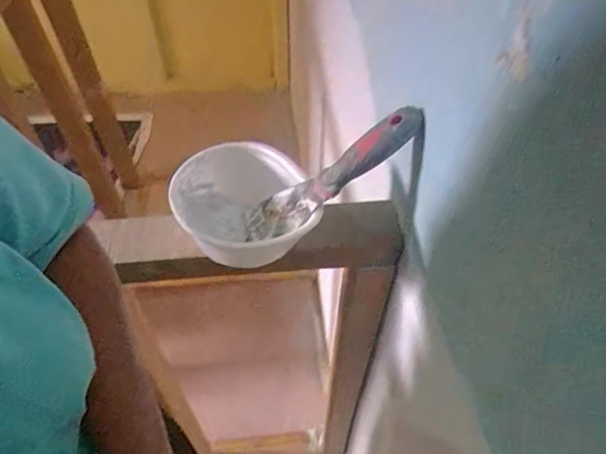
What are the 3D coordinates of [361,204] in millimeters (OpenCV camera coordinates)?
(65, -25, 495)

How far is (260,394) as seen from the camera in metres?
1.35

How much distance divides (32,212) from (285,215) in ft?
0.70

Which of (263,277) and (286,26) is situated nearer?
(263,277)

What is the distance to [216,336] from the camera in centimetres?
144.6

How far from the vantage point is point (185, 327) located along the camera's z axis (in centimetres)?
145.2

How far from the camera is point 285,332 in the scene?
1406mm

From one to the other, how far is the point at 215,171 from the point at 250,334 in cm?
102.8

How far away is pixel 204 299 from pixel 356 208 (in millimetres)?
1086

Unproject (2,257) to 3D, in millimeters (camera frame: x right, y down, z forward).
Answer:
(-155, 16, 228)

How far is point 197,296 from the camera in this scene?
4.840ft

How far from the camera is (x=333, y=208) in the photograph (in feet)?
1.64

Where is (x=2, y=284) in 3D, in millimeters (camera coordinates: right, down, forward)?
(-150, 28, 220)

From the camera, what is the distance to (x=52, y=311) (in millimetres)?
244

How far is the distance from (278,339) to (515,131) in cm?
109.7

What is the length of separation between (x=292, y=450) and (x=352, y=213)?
891 mm

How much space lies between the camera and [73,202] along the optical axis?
0.31 metres

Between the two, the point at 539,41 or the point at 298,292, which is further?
the point at 298,292

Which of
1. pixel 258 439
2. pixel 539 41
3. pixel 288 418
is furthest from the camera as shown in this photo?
pixel 288 418

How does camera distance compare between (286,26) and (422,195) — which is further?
(286,26)

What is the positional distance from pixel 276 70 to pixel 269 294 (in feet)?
4.11

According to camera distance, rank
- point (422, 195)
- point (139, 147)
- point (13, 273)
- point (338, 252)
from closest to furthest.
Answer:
1. point (13, 273)
2. point (338, 252)
3. point (422, 195)
4. point (139, 147)

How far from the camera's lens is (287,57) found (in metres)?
2.06
